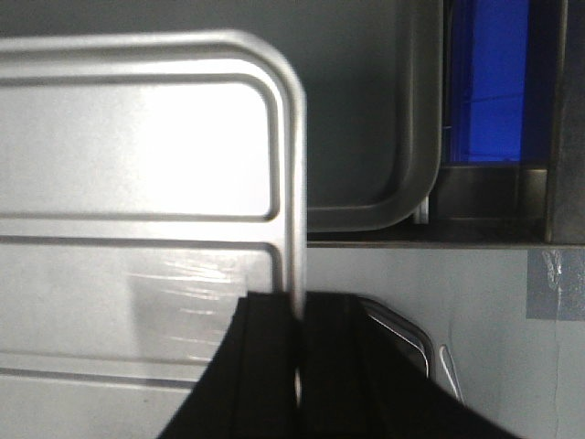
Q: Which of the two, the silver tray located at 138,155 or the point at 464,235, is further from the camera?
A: That's the point at 464,235.
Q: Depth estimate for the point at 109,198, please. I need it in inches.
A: Its depth is about 5.4 in.
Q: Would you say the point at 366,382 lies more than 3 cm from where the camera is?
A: yes
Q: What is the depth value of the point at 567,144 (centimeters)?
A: Around 21.9 cm.
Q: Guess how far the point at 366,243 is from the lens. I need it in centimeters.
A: Maybe 24.6 cm.
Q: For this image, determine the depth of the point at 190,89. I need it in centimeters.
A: It's about 12.9 cm away.
